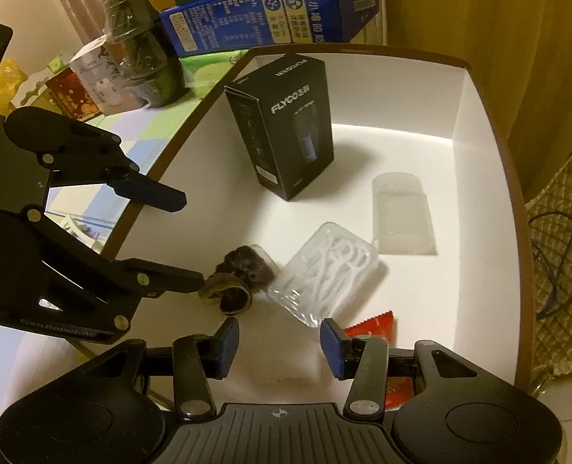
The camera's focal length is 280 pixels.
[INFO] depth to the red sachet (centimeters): 20
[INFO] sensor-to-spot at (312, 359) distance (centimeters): 21
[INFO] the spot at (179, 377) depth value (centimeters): 7
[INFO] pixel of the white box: (484, 151)
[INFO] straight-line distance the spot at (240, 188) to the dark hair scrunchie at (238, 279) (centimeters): 12
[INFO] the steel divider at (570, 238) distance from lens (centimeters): not found
